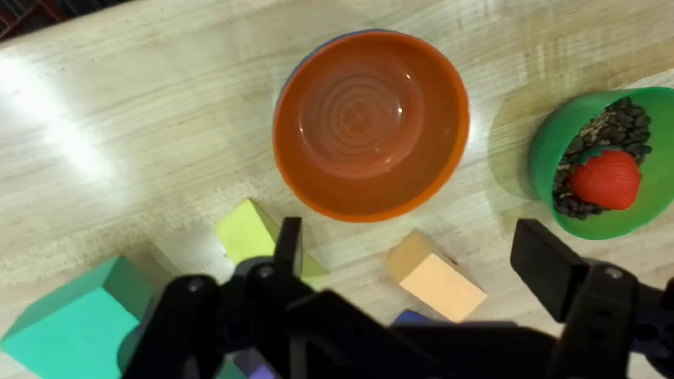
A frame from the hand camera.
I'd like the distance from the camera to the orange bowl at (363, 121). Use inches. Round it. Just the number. 11
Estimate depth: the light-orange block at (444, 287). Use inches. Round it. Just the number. 12
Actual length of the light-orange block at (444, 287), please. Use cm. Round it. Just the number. 8
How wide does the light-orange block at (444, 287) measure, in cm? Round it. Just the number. 4
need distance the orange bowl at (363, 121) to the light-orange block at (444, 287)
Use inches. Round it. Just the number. 6
